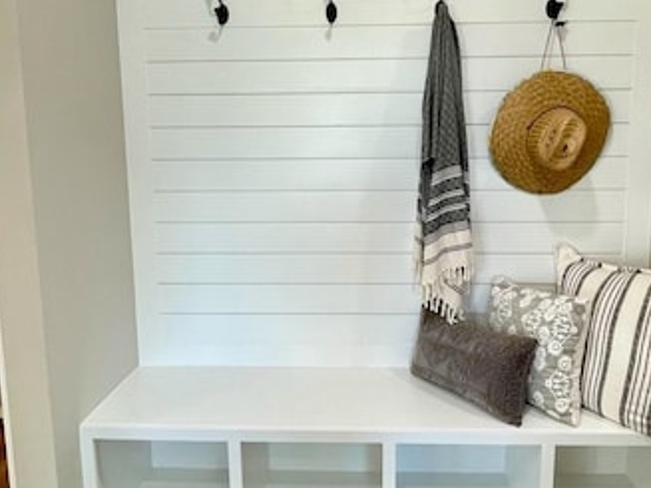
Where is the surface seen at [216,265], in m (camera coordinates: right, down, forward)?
(-0.38, 0.07, 2.10)

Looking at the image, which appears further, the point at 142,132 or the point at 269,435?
the point at 142,132

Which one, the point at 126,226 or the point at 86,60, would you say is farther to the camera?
the point at 126,226

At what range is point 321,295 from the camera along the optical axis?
2.09 meters

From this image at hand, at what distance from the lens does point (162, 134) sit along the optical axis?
79.8 inches

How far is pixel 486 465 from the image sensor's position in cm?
214

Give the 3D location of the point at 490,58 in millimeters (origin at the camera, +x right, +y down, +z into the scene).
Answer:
(546, -613, 1862)

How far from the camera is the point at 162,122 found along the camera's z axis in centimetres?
202

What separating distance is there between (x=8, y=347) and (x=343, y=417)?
0.92 meters

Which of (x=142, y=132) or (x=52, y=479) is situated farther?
(x=142, y=132)

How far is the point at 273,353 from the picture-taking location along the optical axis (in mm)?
2137

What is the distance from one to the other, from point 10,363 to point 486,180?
1.50 meters

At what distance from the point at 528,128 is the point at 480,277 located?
0.54 m

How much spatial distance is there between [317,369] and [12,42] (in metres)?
1.35

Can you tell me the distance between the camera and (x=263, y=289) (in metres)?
2.10

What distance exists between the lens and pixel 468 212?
72.0 inches

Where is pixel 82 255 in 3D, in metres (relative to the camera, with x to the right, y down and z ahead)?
(-0.70, 0.03, 1.75)

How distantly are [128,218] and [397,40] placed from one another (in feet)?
3.60

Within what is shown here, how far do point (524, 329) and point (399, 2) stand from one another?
3.64 ft

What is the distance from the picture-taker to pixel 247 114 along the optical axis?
1986mm

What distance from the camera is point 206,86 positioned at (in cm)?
198
